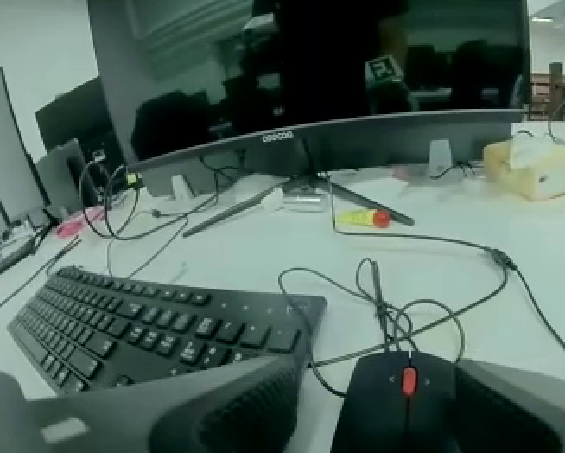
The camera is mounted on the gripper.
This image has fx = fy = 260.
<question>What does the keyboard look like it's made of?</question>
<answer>It looks like it's made of black plastic.</answer>
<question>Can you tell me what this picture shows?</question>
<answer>It shows a white desk with a dark monitor, a black keyboard, a mouse with a red scroll wheel, tangled cables and a few small items, seen from between a gripper's fingers.</answer>
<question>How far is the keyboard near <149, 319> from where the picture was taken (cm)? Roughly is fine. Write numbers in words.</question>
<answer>twenty centimetres</answer>
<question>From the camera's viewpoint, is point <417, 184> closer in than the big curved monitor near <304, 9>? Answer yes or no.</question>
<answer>no</answer>
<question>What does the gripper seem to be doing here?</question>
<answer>It seems to be reaching for the computer mouse, which sits between its fingers.</answer>
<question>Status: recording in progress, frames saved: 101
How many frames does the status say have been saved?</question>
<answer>The status says 101 frames have been saved.</answer>
